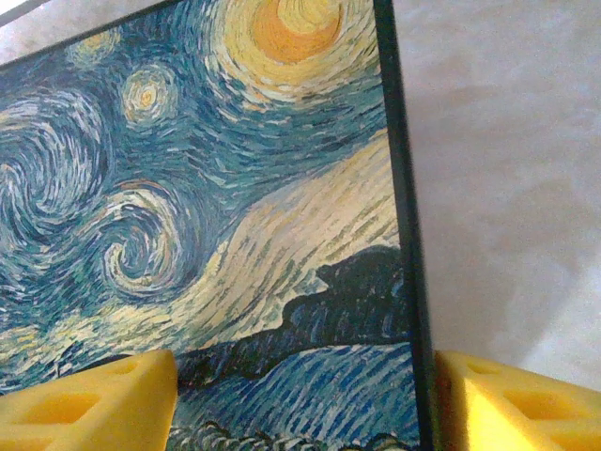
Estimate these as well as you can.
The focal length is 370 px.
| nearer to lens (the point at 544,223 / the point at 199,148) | the point at 199,148 |
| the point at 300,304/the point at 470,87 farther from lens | the point at 470,87 |
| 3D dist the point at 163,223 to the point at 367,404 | 7 cm |
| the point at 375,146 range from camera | 8 cm |
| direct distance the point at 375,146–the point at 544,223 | 10 cm |
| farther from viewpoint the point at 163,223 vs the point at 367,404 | the point at 163,223 |
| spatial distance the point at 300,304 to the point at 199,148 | 5 cm |
